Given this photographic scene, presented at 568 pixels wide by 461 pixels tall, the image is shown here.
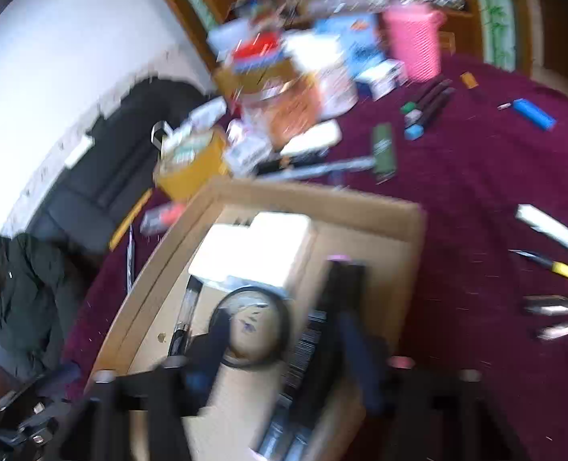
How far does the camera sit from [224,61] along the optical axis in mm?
318

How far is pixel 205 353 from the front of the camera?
0.256 ft

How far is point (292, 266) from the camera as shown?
0.541 feet

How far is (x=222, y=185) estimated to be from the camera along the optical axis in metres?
0.241

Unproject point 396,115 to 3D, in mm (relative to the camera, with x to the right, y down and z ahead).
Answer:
(143, -150, 269)

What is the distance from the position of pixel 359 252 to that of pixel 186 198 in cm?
22.3

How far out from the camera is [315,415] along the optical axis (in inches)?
4.20

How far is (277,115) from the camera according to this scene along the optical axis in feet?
0.830

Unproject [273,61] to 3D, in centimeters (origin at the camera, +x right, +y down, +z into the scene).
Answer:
(-1.0, -17.6, 21.1)

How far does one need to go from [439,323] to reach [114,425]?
17.4 cm

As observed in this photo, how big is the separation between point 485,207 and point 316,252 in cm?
15.6

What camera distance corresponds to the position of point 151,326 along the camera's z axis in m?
0.207

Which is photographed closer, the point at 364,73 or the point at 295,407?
the point at 295,407

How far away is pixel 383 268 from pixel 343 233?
44 mm

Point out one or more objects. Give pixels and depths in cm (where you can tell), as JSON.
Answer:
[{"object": "black box", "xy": [321, 346], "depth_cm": 13.0}, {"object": "tape roll", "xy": [255, 330], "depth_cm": 16.6}, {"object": "person", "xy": [21, 302]}, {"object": "blue lighter", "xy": [534, 113]}, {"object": "tray", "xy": [369, 222], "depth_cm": 17.1}]

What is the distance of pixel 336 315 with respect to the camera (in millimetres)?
139

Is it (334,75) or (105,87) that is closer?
(334,75)

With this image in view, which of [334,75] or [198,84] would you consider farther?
[198,84]
